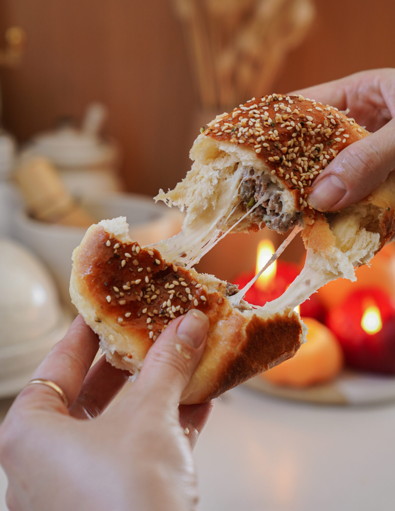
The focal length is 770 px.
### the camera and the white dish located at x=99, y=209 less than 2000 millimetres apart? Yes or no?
Yes.

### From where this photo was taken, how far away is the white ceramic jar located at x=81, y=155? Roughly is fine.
The white ceramic jar located at x=81, y=155 sits 848 millimetres from the camera.

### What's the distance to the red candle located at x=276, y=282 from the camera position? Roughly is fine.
Measured from the camera, the red candle located at x=276, y=282 is 743 millimetres away.

